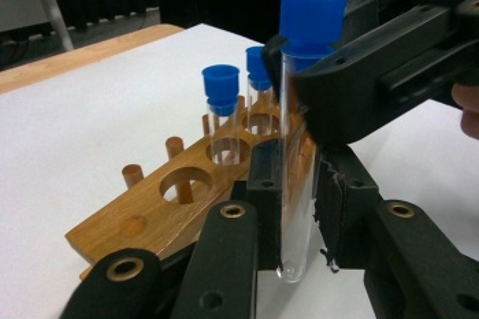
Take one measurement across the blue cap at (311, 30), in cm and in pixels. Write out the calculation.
Real size ~ 1.3 cm
Opposite edges: (279, 30), (341, 30)
Apparent size = 341 - 279 = 62 px
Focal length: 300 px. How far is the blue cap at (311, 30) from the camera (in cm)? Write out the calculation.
Distance = focal length * real size / apparent size = 300 * 1.3 / 62 = 6.3 cm
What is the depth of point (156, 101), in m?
0.332
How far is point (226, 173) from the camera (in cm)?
14.1
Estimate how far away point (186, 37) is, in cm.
47.3
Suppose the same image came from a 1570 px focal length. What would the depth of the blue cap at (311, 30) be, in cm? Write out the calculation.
Distance = focal length * real size / apparent size = 1570 * 1.3 / 62 = 32.9 cm
